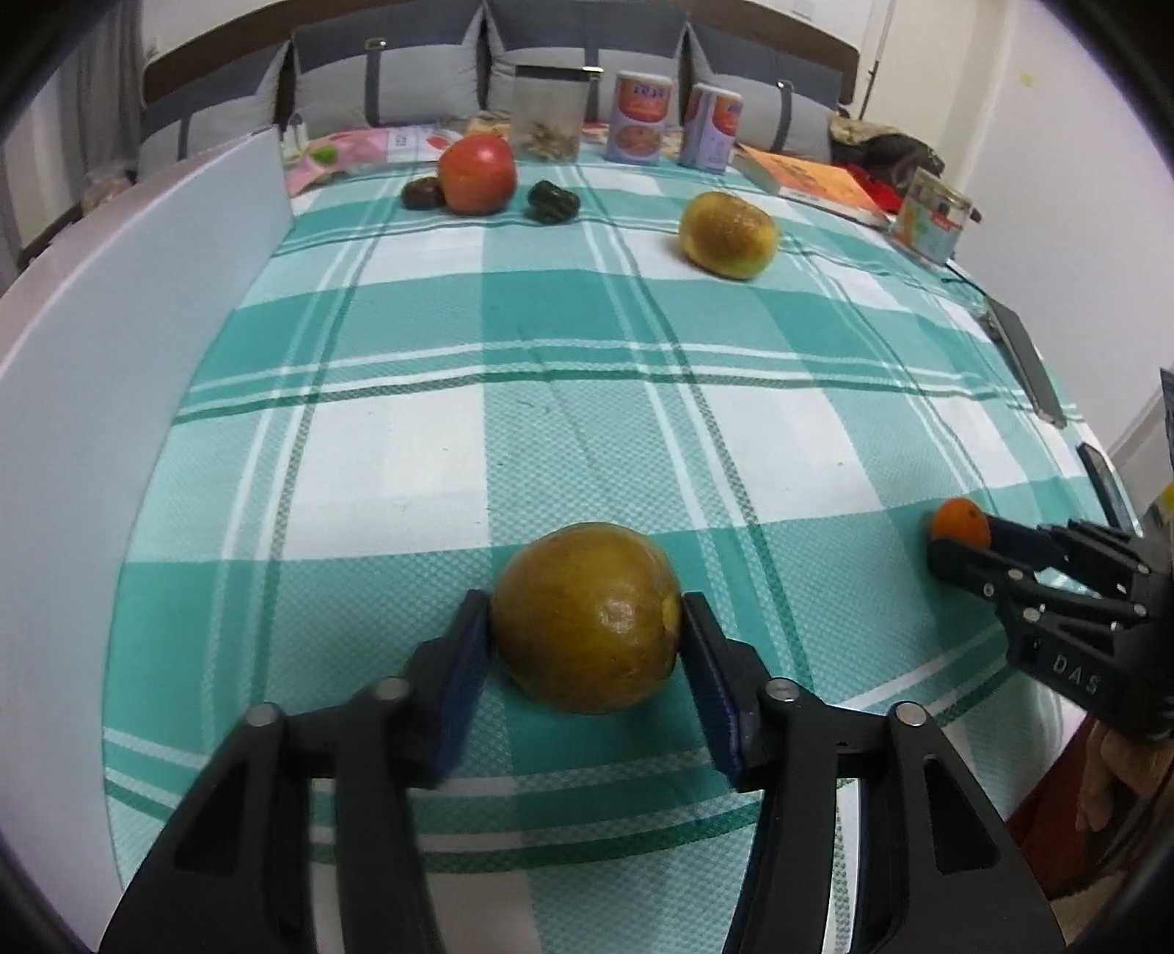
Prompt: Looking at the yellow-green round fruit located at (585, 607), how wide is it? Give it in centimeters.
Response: Maybe 4.4 centimeters.

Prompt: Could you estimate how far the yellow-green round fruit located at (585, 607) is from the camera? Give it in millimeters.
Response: The camera is 90 millimeters from the yellow-green round fruit located at (585, 607).

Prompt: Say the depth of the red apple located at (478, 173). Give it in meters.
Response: That's 0.259 meters.

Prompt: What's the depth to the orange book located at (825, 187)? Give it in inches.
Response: It's 18.0 inches away.

